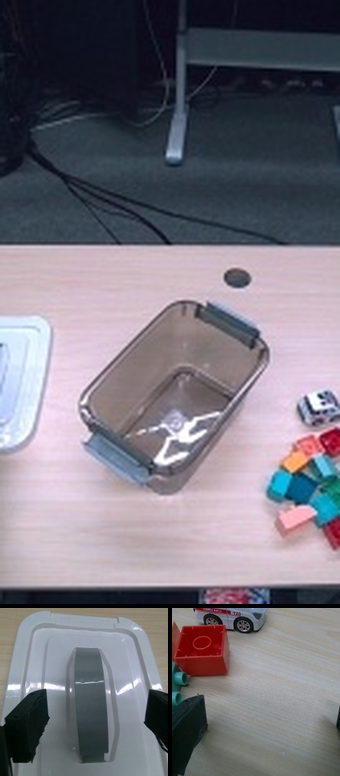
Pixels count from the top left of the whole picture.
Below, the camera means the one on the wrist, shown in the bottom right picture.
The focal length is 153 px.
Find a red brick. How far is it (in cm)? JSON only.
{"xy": [202, 649], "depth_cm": 10.2}
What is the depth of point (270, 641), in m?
0.137
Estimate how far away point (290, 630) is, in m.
0.144
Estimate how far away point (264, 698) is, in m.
0.110
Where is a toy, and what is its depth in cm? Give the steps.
Position in the image: (231, 616)
Opposite edges: (197, 620), (264, 620)
Size in pixels = 264 - 197 = 67 px
Real size ≈ 6.2 cm
Distance = focal length * real size / size in pixels = 153 * 6.2 / 67 = 14.2 cm
